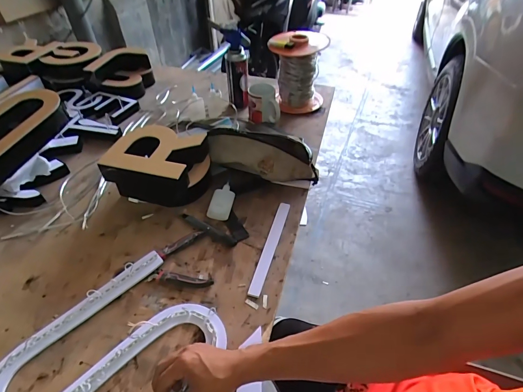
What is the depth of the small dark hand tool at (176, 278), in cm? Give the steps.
Edges: (150, 275), (213, 282)
Physical size across the line of sight: about 11.7 cm
Size in the image = sqrt((213 - 150)^2 + (282 - 275)^2) = 63 px
Focal length: about 310 px
Distance from the camera = focal length * physical size / size in the image = 310 * 11.7 / 63 = 57.6 cm
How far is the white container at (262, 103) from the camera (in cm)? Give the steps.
Edges: (263, 82), (263, 122)
Physical size across the line of sight: about 12.0 cm
Size in the image = 122 - 82 = 40 px
Distance from the camera = focal length * physical size / size in the image = 310 * 12.0 / 40 = 93.0 cm
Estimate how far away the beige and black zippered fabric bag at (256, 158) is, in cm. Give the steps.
Edges: (209, 151), (314, 164)
Physical size across the line of sight: about 24.8 cm
Size in the image = sqrt((314 - 209)^2 + (164 - 151)^2) = 106 px
Distance from the camera = focal length * physical size / size in the image = 310 * 24.8 / 106 = 72.5 cm
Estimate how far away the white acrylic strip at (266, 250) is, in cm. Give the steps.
Edges: (285, 203), (252, 297)
Physical size across the line of sight: about 19.9 cm
Size in the image = sqrt((285 - 252)^2 + (297 - 203)^2) = 100 px
Distance from the camera = focal length * physical size / size in the image = 310 * 19.9 / 100 = 61.7 cm
